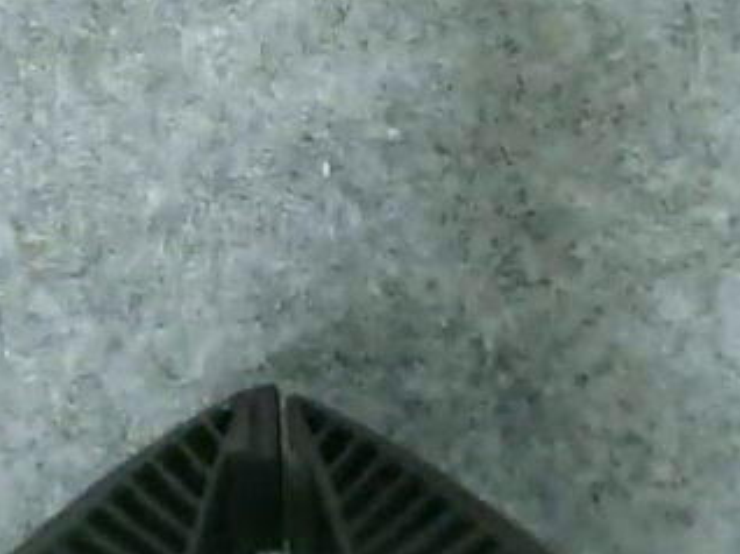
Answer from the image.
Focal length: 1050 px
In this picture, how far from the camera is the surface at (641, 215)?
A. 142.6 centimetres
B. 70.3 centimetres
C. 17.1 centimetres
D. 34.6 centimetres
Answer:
C
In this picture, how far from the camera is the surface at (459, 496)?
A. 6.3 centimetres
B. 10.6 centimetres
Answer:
B
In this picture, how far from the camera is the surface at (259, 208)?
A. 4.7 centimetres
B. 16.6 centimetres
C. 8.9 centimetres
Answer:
B
